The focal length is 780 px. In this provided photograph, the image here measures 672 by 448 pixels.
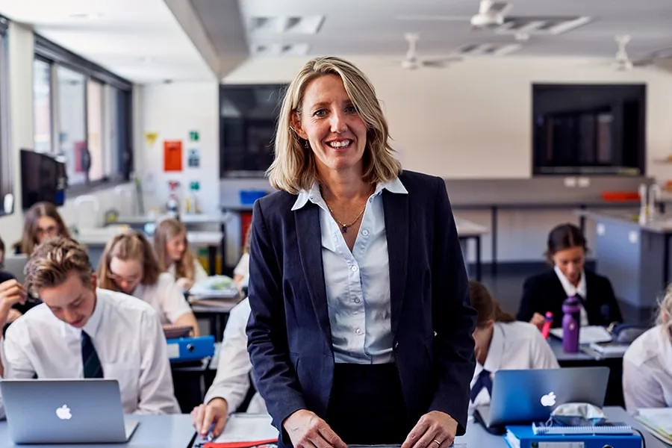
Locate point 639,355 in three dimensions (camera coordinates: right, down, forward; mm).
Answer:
(1062, 461, 2721)

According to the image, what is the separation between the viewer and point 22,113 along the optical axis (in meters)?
5.47

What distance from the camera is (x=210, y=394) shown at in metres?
2.46

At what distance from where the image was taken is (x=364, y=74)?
1.60 metres

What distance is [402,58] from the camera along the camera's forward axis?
380 inches

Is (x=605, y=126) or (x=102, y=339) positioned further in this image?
(x=605, y=126)

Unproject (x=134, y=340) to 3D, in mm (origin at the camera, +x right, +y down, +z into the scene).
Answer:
(-712, 409, 2740)

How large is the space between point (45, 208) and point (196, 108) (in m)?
5.18

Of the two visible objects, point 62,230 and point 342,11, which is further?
point 342,11

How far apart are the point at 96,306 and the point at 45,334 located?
0.20 m

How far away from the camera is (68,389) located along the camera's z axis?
209 centimetres

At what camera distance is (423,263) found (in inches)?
62.2

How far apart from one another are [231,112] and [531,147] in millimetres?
3935

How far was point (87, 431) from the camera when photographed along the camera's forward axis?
2174 mm

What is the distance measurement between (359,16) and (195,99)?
12.7 ft

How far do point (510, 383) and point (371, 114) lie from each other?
1.01m

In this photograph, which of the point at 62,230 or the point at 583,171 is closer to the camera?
the point at 62,230

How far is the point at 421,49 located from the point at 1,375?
7.12 metres

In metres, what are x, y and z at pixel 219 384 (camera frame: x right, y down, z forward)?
(-0.38, 0.52, 2.53)

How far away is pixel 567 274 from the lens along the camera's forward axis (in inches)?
169

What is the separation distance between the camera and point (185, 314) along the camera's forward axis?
3938 millimetres

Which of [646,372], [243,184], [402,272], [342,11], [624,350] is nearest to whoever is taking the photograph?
[402,272]

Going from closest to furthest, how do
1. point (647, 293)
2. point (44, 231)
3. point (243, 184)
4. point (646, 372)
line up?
point (646, 372) → point (44, 231) → point (647, 293) → point (243, 184)
